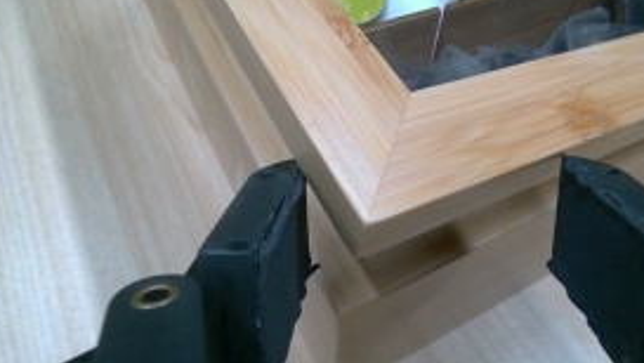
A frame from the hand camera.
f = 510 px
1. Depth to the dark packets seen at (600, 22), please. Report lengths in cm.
about 19.2cm
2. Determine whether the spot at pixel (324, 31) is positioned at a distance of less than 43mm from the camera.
no
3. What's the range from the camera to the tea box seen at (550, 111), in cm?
about 9.4cm
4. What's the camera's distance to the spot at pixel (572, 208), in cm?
about 8.4cm
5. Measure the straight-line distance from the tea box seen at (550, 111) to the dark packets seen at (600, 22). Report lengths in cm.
about 13.0cm
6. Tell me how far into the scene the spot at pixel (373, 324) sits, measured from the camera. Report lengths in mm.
about 109mm
